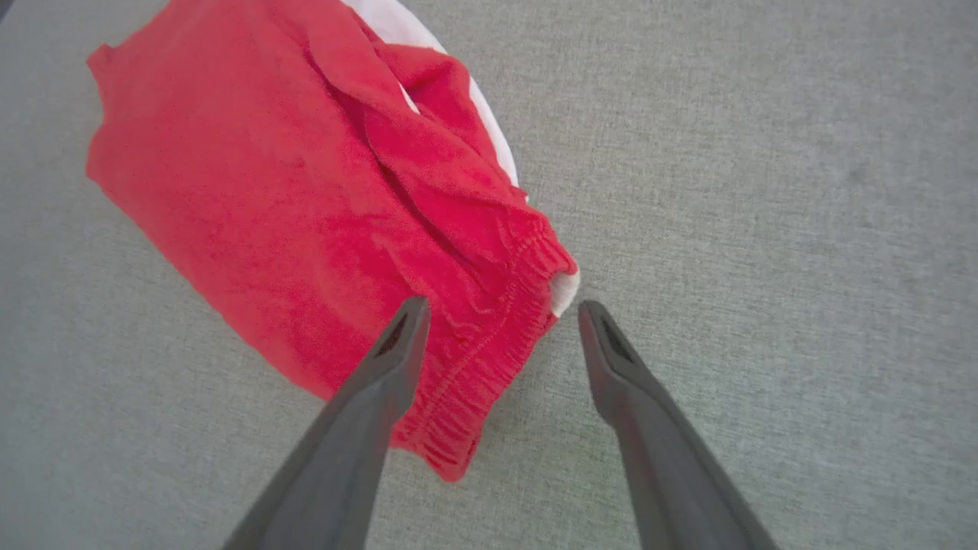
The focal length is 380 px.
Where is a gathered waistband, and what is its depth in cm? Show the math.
Pixel: (490, 344)
Edge pixels: (424, 458), (556, 239)
Span in pixels = √((556 - 424)² + (458 - 239)²) = 256 px
Physical span ≈ 8.3 cm
Depth = focal length × physical span / span in pixels = 380 × 8.3 / 256 = 12.3 cm
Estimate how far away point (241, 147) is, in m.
0.171
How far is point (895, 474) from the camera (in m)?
0.113
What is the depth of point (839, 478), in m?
0.116
